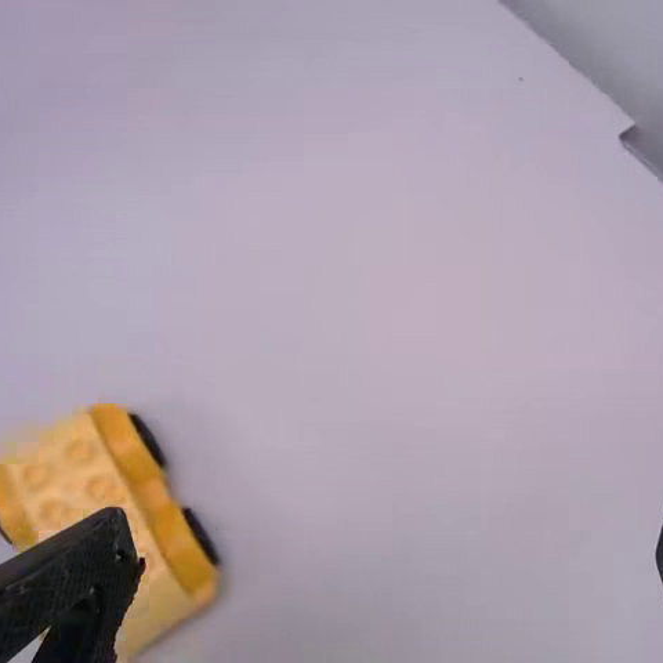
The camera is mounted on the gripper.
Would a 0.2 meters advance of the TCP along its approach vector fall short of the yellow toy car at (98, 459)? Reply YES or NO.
NO.
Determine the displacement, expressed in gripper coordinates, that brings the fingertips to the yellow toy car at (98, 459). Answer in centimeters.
Move 11.1 centimeters to the left, 5.6 centimeters down and 9.0 centimeters forward.
